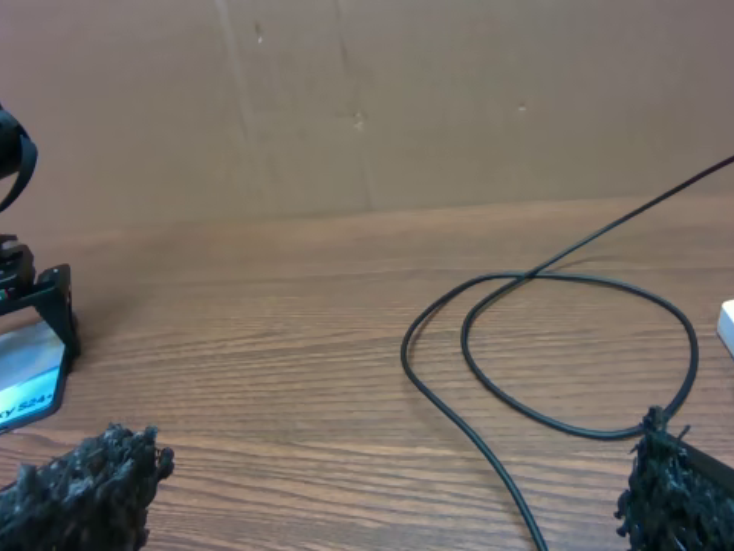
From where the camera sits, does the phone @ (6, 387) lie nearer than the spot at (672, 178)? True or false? True
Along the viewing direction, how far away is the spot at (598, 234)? 48.7 cm
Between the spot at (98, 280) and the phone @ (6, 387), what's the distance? 20.0 cm
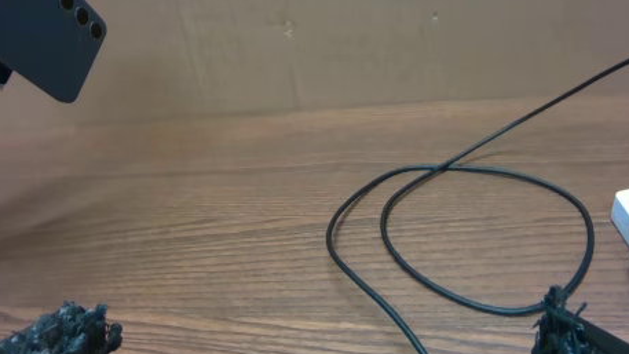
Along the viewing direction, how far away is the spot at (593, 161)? 43.4 cm
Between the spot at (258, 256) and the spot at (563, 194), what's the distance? 27.8 cm
